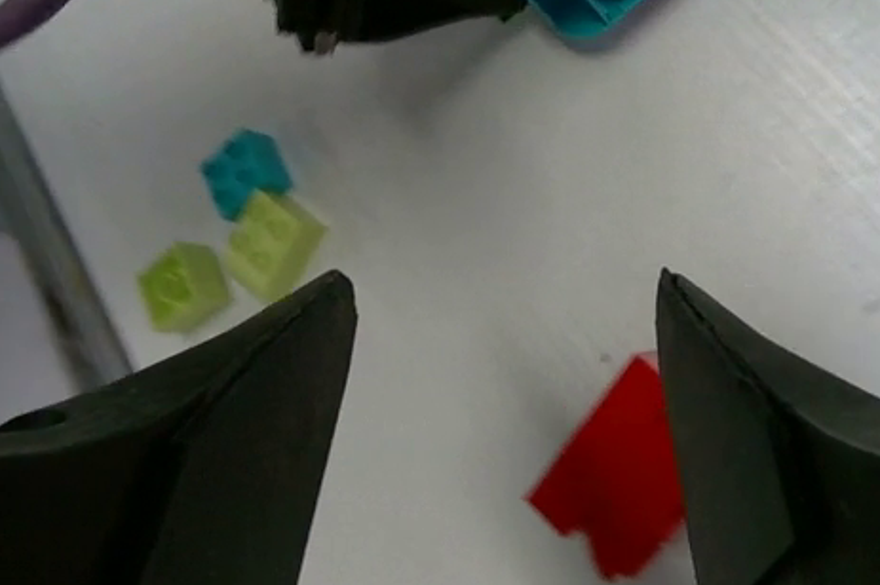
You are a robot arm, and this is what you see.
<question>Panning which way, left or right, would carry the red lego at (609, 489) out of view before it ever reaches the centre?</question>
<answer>Left</answer>
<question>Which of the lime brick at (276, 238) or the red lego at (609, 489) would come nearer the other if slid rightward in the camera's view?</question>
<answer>The lime brick</answer>
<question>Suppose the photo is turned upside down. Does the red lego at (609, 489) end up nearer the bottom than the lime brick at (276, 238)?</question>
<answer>No</answer>
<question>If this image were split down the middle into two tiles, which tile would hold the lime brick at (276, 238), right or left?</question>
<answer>Left</answer>
